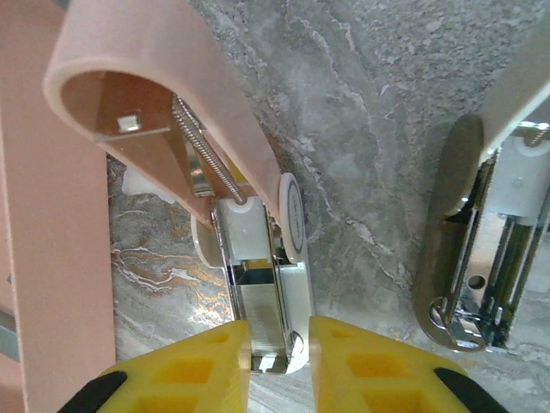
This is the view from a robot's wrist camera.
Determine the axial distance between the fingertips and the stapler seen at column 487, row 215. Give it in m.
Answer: 0.006m
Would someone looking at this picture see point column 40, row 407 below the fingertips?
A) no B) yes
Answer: B)
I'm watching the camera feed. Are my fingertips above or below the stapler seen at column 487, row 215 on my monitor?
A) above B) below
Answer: B)
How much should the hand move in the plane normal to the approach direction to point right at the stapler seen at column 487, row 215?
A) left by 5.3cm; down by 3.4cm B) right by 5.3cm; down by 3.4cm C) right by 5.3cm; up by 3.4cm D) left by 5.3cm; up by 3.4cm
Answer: C)
